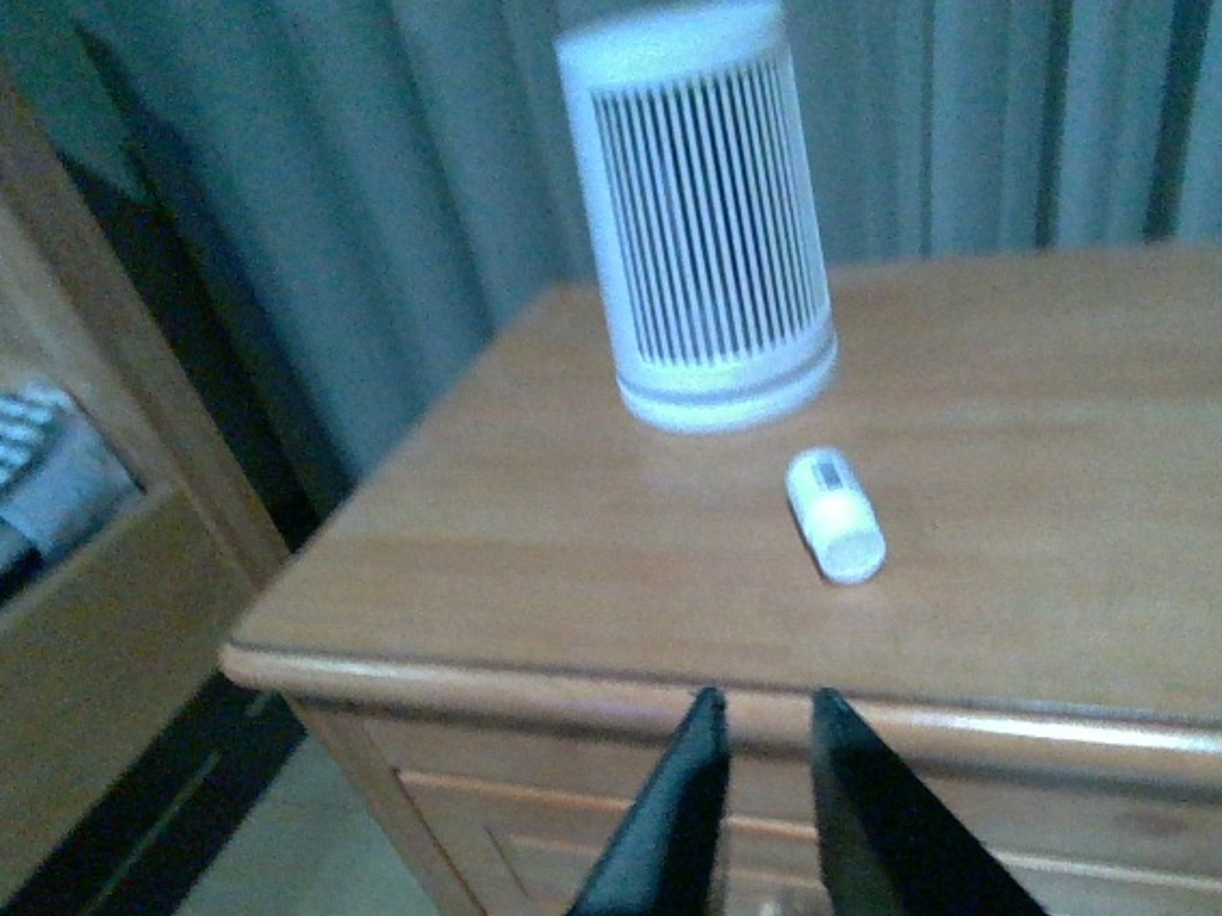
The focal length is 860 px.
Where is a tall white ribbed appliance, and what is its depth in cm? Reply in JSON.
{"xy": [695, 216], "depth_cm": 43.6}
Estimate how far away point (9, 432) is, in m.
0.64
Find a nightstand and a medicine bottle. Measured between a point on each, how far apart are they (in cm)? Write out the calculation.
Nightstand: at (1078, 496), depth ≈ 39.7 cm
Medicine bottle: at (835, 516), depth ≈ 36.4 cm
Difference in the image plane ≈ 11.9 cm
Depth difference = 39.7 − 36.4 = 3.3 cm
Distance = √(difference in the image plane² + depth difference²) = √(11.9² + 3.3²) = 12.3 cm
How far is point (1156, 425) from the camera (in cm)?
43.1
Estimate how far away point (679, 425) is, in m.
0.51
